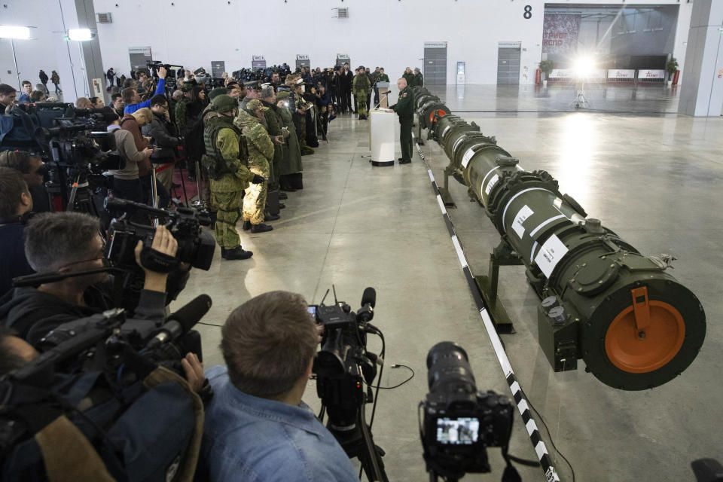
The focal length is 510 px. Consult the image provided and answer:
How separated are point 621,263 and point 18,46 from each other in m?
29.2

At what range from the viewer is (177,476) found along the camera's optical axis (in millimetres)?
1198

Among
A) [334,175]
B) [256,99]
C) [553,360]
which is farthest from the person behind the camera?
[334,175]

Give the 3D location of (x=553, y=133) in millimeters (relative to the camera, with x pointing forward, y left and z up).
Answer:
(13219, -4975, 2786)

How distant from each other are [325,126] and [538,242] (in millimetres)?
11170

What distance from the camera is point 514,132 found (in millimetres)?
13492

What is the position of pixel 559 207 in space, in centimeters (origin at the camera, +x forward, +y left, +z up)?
(357, -139, 23)

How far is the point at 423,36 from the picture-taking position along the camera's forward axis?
2820 centimetres

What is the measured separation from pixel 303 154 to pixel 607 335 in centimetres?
947

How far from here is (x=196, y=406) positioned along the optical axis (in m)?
1.19

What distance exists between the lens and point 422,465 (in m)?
2.77

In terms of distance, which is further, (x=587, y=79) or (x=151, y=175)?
(x=587, y=79)

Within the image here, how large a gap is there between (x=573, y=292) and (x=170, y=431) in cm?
232

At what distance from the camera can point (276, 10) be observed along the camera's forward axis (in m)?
27.0

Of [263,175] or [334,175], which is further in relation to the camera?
[334,175]

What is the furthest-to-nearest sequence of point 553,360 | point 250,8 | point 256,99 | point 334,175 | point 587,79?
point 587,79
point 250,8
point 334,175
point 256,99
point 553,360

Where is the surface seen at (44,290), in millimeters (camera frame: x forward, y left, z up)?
(2021, 1260, -196)

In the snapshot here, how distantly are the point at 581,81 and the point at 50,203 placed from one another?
109 feet

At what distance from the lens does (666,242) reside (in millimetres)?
5922

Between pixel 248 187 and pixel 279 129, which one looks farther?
pixel 279 129

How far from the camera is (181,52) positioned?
27406mm

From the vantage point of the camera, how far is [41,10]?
23.5m

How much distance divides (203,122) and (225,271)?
1.87 metres
